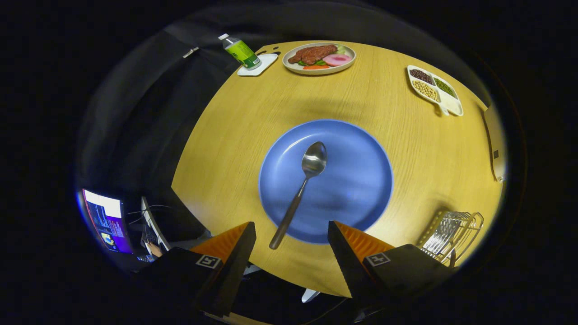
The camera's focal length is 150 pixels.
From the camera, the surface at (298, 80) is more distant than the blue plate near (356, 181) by 9.6 cm.
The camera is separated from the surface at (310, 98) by 27.5 cm.
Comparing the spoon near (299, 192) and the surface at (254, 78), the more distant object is the surface at (254, 78).
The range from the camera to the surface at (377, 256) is 6.5 cm.
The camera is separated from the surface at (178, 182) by 38.2 cm.
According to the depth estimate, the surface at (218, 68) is 60.7 cm from the camera.
